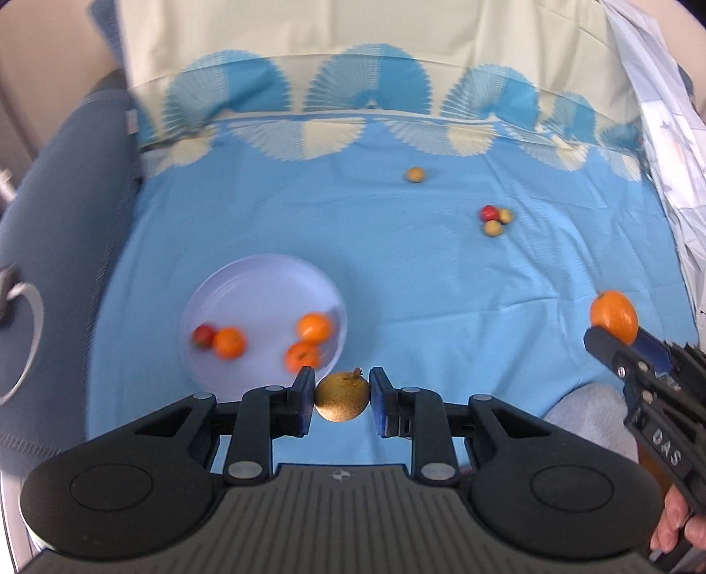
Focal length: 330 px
- Measured from the camera, is the spot at column 419, row 397 farther than the spot at column 324, row 396?
= no
- How much is the distance from the spot at column 495, row 293 to the spot at column 426, row 470 (centimetres)? Leave out the unit.
= 42.2
- Need depth of the spot at column 495, row 293 from the camera. Use centimetres. Leave out the unit.
= 43.2
- 40 centimeters — is the spot at column 573, row 177 closer than that to the camera?
= no
- Range to the spot at column 426, row 470 (centimetres)? Leave out the unit.
= 6.1
